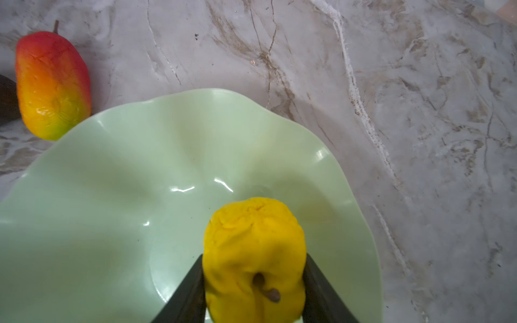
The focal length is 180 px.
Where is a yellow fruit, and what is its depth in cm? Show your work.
Position in the image: (254, 242)
Edge pixels: (202, 260), (305, 260)
Span in pixels = 305 - 202 = 103 px
Actual span: about 4.6 cm
Depth = focal length * actual span / span in pixels = 180 * 4.6 / 103 = 8.0 cm
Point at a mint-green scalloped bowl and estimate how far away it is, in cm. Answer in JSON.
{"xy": [106, 211], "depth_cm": 13.3}
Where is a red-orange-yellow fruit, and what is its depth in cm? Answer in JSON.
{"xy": [52, 76], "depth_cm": 14.0}
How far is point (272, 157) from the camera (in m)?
0.129
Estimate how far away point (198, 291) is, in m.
0.076
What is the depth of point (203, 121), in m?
0.126
